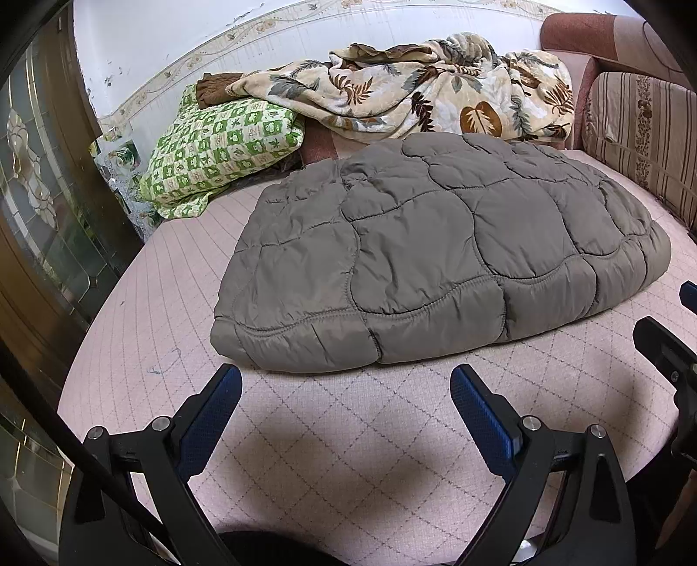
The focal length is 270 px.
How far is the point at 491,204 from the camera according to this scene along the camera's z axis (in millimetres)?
188

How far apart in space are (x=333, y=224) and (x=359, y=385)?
0.140 m

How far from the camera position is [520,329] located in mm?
176

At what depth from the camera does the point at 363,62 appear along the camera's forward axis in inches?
22.23

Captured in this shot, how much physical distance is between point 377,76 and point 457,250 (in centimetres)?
63.9

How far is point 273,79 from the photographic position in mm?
483

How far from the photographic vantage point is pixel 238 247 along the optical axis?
274 mm

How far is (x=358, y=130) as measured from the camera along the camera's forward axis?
0.536 m

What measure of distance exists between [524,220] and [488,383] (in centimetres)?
13.2

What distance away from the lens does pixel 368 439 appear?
17.4cm

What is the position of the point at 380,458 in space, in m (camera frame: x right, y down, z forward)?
(0.024, 0.118, 0.162)

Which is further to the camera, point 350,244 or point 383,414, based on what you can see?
point 350,244

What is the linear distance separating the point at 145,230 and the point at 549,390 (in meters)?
1.204

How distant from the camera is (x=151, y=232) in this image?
836mm

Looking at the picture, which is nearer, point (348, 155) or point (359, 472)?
point (359, 472)

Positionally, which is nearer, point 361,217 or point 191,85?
point 361,217

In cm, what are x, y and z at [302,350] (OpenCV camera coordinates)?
(-3.2, 4.2, 18.4)

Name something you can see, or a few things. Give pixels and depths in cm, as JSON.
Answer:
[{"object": "grey quilted padded garment", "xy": [427, 257], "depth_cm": 17.8}, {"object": "pink quilted bed", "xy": [349, 436], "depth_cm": 17.9}]
